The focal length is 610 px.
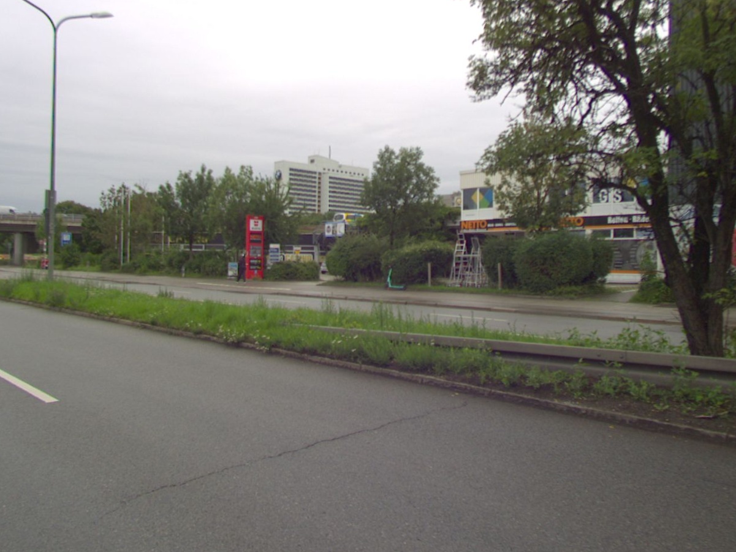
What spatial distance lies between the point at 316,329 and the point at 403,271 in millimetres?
22453

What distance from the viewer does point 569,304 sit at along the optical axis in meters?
21.3

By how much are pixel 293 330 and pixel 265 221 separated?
3520 centimetres

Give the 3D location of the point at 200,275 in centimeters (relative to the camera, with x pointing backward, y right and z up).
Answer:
(-4834, -1340, 8)

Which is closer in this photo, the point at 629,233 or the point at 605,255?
the point at 605,255

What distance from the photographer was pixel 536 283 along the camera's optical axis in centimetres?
2550

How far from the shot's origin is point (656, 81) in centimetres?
580

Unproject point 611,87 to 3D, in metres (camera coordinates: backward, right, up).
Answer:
(-6.22, 2.47, 1.87)

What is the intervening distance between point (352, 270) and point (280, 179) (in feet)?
40.9

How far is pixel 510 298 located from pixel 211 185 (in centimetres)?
3147

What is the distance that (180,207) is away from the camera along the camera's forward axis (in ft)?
159

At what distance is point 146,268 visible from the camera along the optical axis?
5399 centimetres

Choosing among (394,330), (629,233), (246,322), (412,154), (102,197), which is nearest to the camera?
(394,330)

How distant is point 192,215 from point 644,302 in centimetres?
3729

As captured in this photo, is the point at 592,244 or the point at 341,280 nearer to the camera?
the point at 592,244

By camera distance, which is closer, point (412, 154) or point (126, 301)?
point (126, 301)

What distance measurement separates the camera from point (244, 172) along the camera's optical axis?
45.9m

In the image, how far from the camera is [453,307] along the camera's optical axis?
22276 millimetres

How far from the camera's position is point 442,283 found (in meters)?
32.0

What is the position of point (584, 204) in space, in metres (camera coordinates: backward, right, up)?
(-26.61, 9.36, 3.03)

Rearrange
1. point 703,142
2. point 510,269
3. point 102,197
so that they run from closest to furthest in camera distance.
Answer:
point 703,142, point 510,269, point 102,197

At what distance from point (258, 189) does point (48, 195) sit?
76.5 feet

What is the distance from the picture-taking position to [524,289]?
86.0 ft
